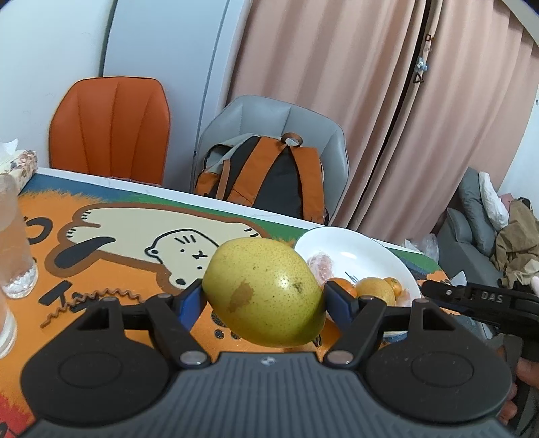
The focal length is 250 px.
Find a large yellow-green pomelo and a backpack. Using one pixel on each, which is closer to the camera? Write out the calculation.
Large yellow-green pomelo: at (259, 285), depth ≈ 11.5 cm
Backpack: at (268, 174), depth ≈ 65.7 cm
Depths: 11.5 < 65.7
Answer: large yellow-green pomelo
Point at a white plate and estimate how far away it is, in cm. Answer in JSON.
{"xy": [358, 257], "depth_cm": 38.3}
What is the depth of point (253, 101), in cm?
74.4
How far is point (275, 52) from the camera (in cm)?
112.3
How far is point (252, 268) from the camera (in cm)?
11.9
